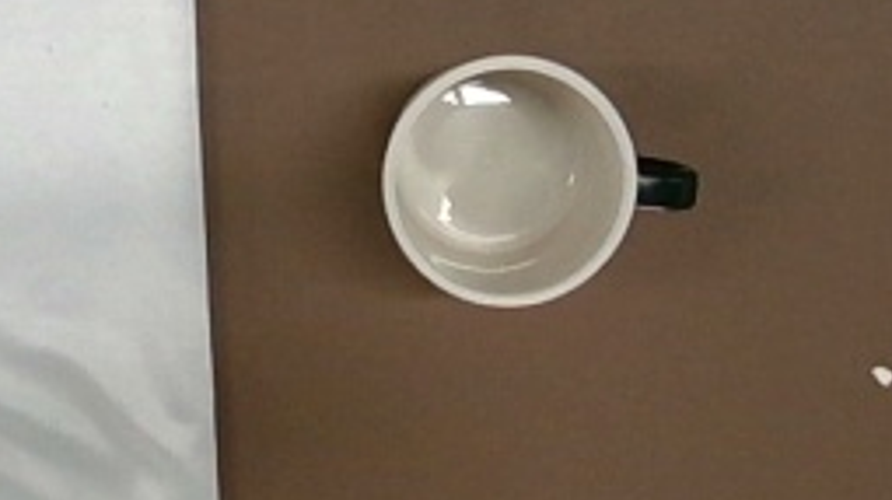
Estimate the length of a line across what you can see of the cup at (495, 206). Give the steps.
Actual span ≈ 10.4 cm
Opposite edges: (426, 276), (604, 98)
Apparent span = √((604 − 426)² + (276 − 98)²) = 252 px
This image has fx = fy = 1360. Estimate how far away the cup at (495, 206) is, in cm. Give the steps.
Depth = focal length × actual span ÷ apparent span = 1360 × 10.4 ÷ 252 = 56.1 cm
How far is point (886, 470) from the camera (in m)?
0.613
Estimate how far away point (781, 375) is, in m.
0.606
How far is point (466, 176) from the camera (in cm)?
58.7
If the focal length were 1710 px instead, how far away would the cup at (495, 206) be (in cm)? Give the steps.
Depth = focal length × actual span ÷ apparent span = 1710 × 10.4 ÷ 252 = 70.6 cm
